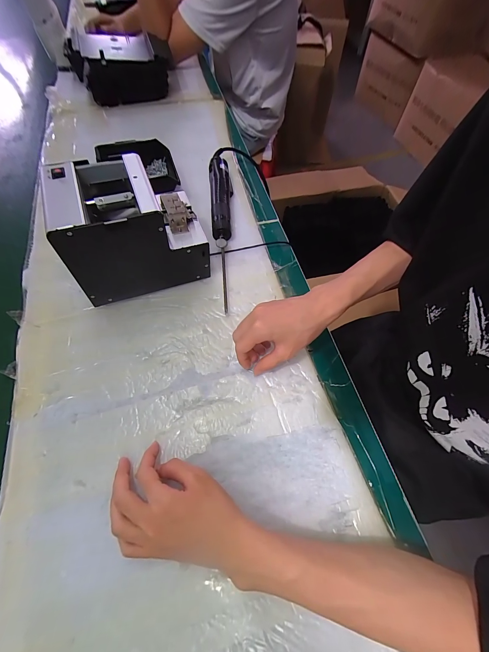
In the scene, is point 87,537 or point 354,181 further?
point 354,181

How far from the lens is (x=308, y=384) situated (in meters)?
0.373

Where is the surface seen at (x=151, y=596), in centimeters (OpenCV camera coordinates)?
(-8.9, 25.8, 26.5)

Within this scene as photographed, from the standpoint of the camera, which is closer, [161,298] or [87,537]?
[87,537]

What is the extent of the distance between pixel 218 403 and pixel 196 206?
386 millimetres

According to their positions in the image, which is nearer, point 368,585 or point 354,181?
point 368,585

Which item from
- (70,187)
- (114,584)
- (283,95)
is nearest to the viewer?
(114,584)

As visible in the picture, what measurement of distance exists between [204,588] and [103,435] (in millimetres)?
190

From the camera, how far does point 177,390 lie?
0.364 m

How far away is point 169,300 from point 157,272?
0.152 feet

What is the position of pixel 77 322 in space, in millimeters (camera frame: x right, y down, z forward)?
(-243, -5, 407)

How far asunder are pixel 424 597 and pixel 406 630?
0.092ft

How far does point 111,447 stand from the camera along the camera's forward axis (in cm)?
32.7

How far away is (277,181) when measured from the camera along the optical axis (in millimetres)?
1180

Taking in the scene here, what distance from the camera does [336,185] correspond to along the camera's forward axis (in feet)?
4.127

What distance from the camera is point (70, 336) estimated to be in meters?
0.395

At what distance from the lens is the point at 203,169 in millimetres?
621

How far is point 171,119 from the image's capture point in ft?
2.211

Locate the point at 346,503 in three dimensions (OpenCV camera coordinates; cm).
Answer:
(11.2, 19.6, 30.8)

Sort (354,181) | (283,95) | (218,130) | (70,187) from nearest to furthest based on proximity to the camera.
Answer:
(70,187) → (218,130) → (283,95) → (354,181)

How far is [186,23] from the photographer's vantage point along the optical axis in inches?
28.88

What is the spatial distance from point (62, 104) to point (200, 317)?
72.0 cm

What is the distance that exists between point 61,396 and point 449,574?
449 millimetres
